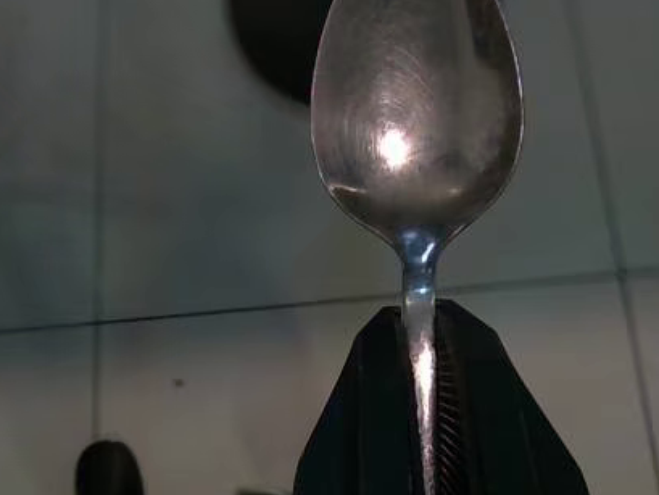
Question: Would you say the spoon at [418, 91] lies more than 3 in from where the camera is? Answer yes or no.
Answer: Yes

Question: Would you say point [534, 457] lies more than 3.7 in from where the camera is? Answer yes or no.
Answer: No

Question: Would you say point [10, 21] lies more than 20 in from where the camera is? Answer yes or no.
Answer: Yes

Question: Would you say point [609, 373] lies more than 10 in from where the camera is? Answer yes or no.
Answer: Yes

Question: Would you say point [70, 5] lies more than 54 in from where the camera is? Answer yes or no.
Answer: No

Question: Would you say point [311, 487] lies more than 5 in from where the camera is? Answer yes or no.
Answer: No

